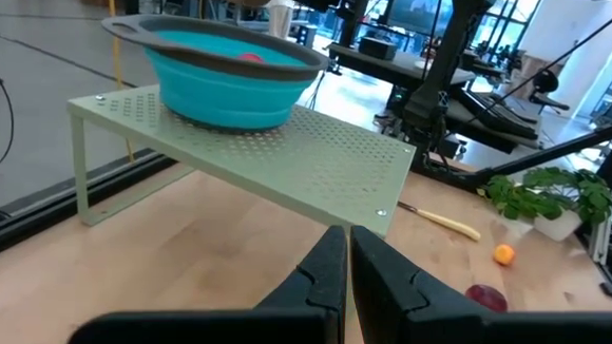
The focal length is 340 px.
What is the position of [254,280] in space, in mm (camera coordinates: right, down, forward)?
(-57, 122, 382)

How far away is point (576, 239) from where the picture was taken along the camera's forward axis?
0.649 m

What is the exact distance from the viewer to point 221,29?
0.432m

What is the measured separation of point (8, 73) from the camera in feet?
9.227

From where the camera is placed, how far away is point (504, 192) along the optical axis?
0.656 meters

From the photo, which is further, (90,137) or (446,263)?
(90,137)

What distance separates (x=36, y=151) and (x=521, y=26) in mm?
5417

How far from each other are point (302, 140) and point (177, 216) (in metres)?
0.204

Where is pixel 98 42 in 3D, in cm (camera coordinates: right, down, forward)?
(-248.4, -154.9, 414.0)

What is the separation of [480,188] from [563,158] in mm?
166

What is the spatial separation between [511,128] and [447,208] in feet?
1.798

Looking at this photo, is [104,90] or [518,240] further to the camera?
[104,90]

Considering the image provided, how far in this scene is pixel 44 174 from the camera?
71.15 inches

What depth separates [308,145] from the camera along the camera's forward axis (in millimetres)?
359

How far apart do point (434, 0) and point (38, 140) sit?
227.4 cm

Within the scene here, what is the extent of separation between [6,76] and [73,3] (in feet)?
10.872

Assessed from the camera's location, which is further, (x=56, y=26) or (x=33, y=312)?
(x=56, y=26)

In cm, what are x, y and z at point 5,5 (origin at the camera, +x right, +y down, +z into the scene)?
(-375.8, -208.1, 437.1)

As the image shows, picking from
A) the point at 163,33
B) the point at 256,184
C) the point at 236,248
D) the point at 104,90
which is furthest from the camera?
the point at 104,90

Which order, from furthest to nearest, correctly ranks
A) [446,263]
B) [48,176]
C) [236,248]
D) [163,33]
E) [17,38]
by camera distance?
[17,38] → [48,176] → [446,263] → [236,248] → [163,33]

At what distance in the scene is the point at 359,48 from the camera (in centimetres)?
125.3

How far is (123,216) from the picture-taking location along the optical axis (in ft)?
1.393

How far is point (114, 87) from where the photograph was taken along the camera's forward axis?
306.1cm
